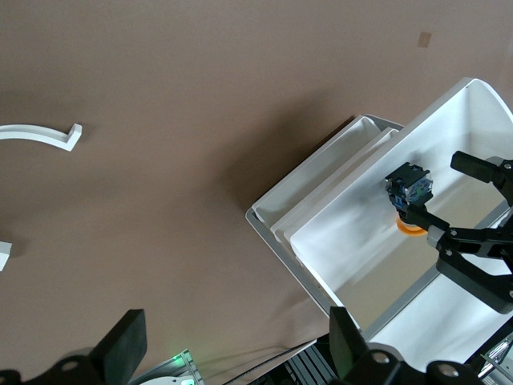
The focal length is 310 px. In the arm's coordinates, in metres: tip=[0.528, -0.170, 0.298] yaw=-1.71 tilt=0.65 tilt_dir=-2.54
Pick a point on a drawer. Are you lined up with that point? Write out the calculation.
Drawer: pixel (352, 241)
Where the gripper would land if lowered straight down: (142, 137)
Error right in the image ≈ 0.180 m
Error up in the image ≈ -0.093 m
Image right, in the arm's axes = (cos(yaw), sin(yaw)) = (cos(-1.71), sin(-1.71)) = (-0.139, -0.990)
Image up, in the arm's axes = (-sin(yaw), cos(yaw)) = (0.990, -0.139)
Move = error right × image right + error up × image up = 0.180 × (-0.139, -0.990) + (-0.093) × (0.990, -0.139) = (-0.117, -0.165) m
New position = tip + move = (0.528, -0.170) + (-0.117, -0.165) = (0.411, -0.335) m
Distance to move = √((-0.117)² + (-0.165)²) = 0.202 m
Lined up (within 0.02 m)? 0.202 ≥ 0.02, so no
